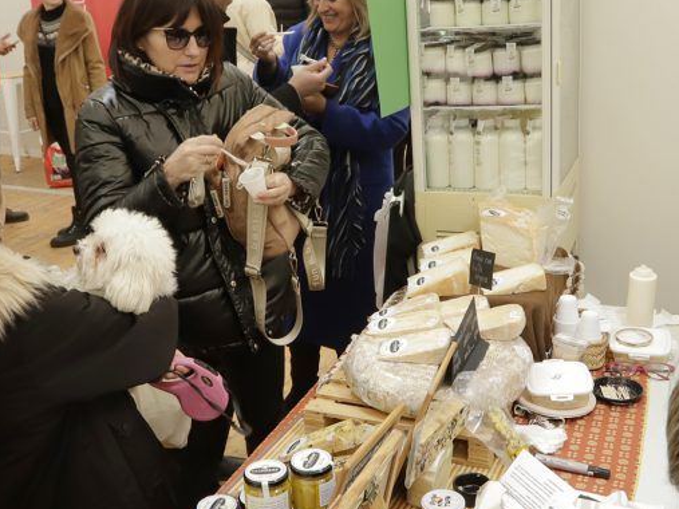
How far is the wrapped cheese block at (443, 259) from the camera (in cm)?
227.0
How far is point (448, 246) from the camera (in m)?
2.438
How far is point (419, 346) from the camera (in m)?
1.759
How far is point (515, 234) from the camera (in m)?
2.379
